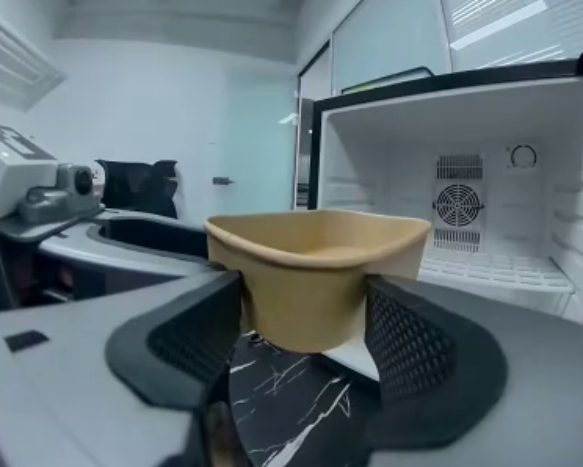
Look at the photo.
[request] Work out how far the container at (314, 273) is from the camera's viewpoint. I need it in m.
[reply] ~0.09 m.
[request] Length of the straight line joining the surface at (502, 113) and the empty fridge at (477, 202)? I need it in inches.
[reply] ~7 in.
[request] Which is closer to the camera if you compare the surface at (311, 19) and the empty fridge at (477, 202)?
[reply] The empty fridge at (477, 202).
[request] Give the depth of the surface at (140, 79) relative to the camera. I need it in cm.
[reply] ~190 cm.
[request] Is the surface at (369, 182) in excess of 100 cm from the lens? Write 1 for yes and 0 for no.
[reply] 0
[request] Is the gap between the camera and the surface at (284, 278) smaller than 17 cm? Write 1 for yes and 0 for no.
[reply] 1
